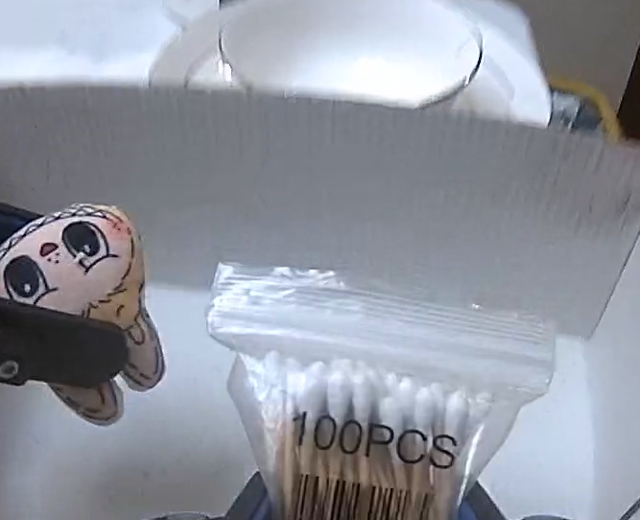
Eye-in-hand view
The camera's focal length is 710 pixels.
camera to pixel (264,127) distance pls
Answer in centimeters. It's roughly 24.8 centimeters from the lens.
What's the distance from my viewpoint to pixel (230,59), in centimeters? The depth is 29.5 centimeters.
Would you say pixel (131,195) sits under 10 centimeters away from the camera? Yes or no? No.
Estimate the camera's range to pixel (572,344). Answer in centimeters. About 29.6 centimeters.
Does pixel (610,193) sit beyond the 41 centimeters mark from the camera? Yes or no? No.
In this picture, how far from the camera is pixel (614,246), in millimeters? Roughly 256 millimeters.
